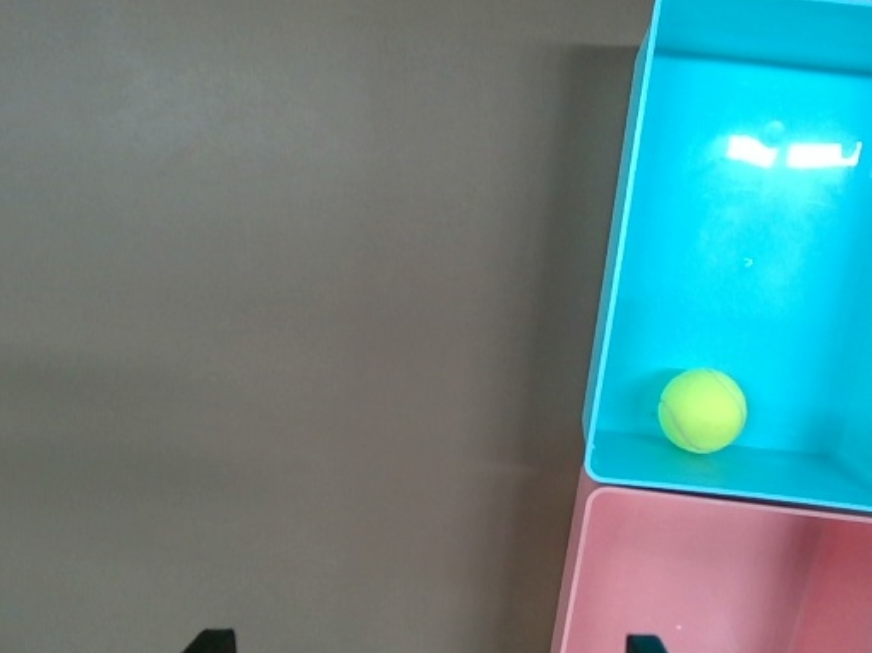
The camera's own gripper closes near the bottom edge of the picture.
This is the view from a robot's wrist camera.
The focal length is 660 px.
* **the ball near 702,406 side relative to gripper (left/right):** right
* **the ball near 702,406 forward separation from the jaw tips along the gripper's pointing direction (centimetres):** 33.8
